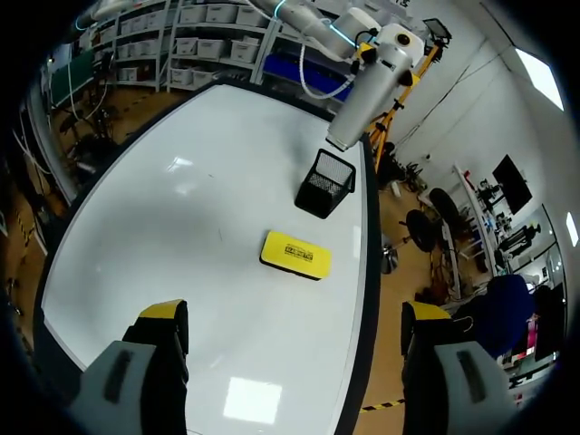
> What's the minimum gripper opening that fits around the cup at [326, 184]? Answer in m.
About 0.074 m
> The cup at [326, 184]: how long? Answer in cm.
About 12.1 cm
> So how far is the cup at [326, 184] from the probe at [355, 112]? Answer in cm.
About 12.5 cm
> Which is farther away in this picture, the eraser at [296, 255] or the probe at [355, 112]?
The eraser
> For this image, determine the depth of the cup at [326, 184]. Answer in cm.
About 30.5 cm
